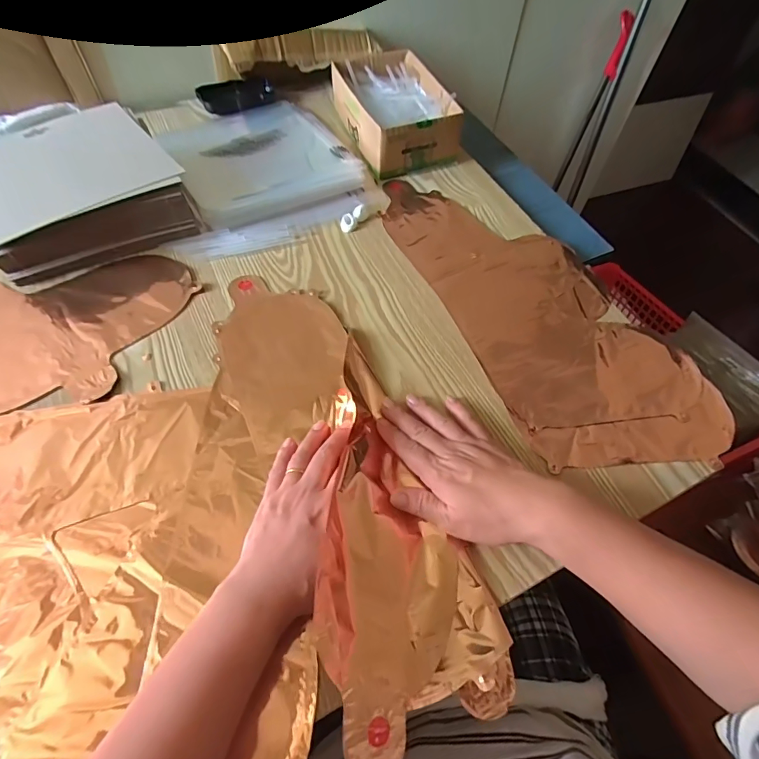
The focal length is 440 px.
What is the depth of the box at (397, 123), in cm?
62.9
